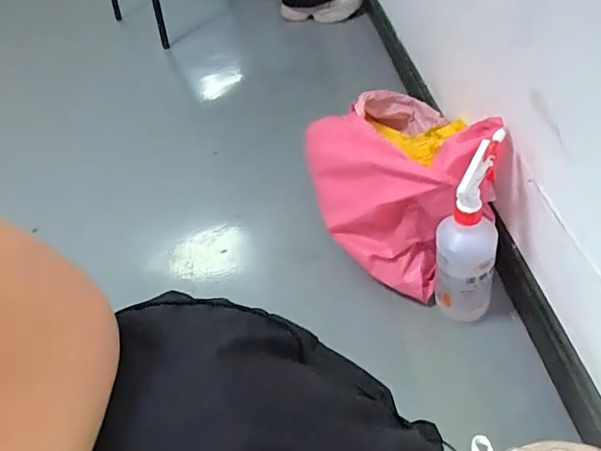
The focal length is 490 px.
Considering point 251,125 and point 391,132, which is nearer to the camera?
point 391,132

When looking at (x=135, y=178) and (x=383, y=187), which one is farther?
(x=135, y=178)

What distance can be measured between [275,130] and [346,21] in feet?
1.343

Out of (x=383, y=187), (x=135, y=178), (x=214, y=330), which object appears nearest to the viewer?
(x=214, y=330)

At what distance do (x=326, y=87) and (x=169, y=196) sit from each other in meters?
0.626

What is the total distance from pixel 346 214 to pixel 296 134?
2.213ft

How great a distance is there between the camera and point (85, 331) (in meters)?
0.165

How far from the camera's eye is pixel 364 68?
1318 mm

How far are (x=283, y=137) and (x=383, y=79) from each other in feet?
1.054

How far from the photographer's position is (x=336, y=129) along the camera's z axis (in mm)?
842

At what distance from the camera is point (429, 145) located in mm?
825

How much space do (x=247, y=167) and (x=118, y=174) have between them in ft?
1.372

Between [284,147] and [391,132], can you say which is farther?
[284,147]

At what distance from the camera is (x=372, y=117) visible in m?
0.863

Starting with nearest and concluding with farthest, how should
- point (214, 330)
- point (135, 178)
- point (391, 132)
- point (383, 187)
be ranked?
point (214, 330)
point (383, 187)
point (391, 132)
point (135, 178)

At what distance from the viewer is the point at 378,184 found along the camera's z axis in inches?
26.90

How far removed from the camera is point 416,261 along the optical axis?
27.33 inches

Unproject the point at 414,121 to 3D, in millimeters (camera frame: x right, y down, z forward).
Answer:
(218, -198, 932)

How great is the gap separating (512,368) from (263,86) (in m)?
0.941

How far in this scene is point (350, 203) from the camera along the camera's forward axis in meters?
0.736

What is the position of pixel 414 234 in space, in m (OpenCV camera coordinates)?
(0.160, 0.012, 0.683)

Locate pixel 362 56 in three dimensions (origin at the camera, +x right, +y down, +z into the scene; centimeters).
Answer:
(17.0, -46.2, 133.1)

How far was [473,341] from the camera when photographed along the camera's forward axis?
70.7 centimetres
